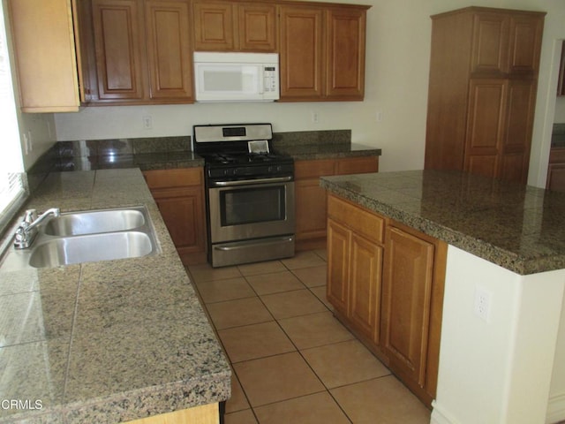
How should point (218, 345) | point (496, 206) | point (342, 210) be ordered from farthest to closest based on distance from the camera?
point (342, 210) → point (496, 206) → point (218, 345)

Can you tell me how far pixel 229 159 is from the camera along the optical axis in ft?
13.0

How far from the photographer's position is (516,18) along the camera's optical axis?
4.58 metres

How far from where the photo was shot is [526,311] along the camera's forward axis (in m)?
1.57

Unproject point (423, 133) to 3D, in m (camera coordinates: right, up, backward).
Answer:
(1.53, 0.85, -5.12)

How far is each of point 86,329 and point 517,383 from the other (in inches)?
55.6

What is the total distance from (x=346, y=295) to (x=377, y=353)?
0.37 metres

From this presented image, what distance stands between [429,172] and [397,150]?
6.89 ft

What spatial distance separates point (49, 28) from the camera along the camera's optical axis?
245cm

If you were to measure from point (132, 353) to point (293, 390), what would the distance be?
58.6 inches

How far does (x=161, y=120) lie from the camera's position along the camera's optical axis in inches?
165

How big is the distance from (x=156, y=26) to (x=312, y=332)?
2649 mm

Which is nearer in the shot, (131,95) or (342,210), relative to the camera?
(342,210)

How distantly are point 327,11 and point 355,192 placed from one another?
2381mm

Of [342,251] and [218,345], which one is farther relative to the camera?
[342,251]

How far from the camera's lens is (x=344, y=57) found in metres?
4.32

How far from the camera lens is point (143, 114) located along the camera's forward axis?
4141 millimetres

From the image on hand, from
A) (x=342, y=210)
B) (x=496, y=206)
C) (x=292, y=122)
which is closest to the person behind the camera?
(x=496, y=206)

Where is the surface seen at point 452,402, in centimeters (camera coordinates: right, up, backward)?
(69, -77, -191)

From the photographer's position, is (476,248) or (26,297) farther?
(476,248)

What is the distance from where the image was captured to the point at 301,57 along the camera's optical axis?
13.8ft

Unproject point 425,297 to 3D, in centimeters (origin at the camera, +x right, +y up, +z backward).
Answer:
(61, -36, -202)

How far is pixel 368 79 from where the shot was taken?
4.80 m
